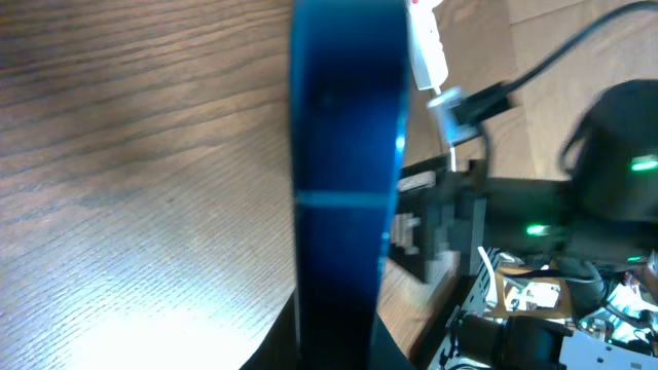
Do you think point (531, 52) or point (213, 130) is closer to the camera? point (213, 130)
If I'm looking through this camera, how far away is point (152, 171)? around 9.3 inches
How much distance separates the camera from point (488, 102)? around 9.3 inches
